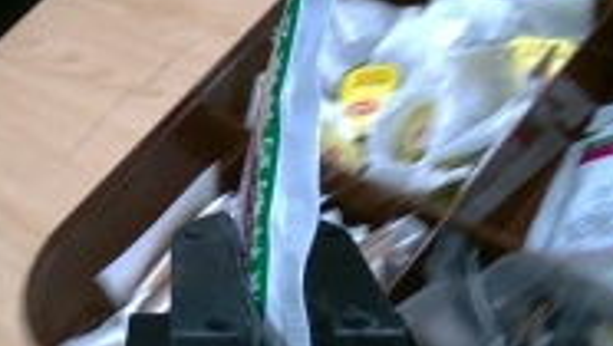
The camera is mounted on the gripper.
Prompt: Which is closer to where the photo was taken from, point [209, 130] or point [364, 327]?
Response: point [364, 327]

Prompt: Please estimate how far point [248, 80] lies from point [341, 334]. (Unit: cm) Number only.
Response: 26.6

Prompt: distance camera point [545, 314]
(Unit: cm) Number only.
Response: 22.1

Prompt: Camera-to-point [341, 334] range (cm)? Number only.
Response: 7.4

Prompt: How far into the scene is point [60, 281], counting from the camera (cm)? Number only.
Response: 27.7

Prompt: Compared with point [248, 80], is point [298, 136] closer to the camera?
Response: Yes

